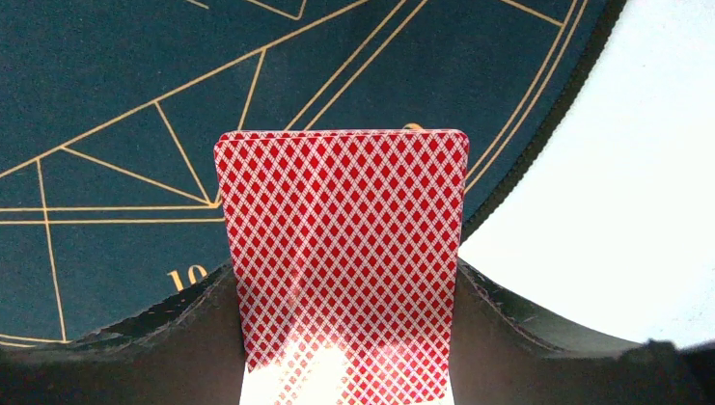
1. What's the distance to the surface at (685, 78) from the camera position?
208 millimetres, roughly.
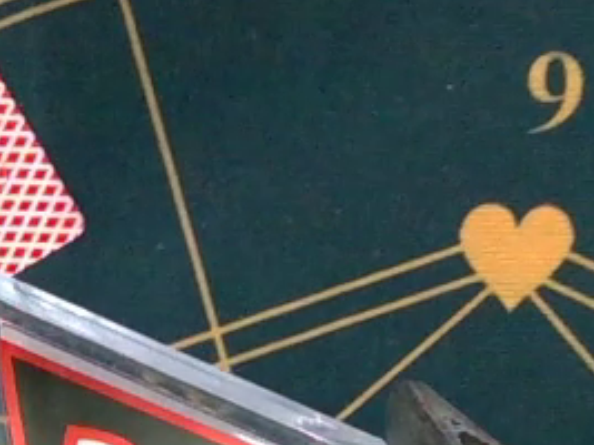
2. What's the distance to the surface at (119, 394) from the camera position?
137 millimetres, roughly.
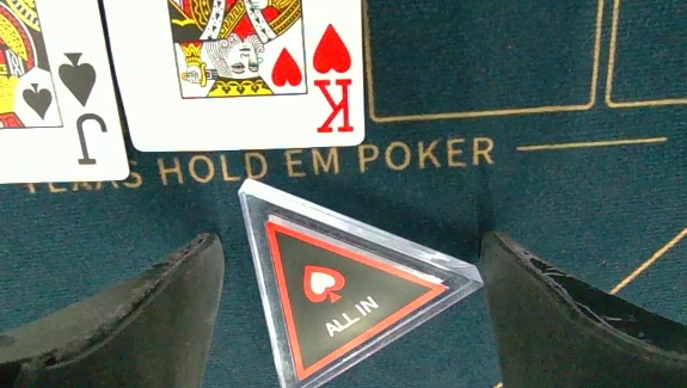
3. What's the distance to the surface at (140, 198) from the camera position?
147 millimetres, roughly.
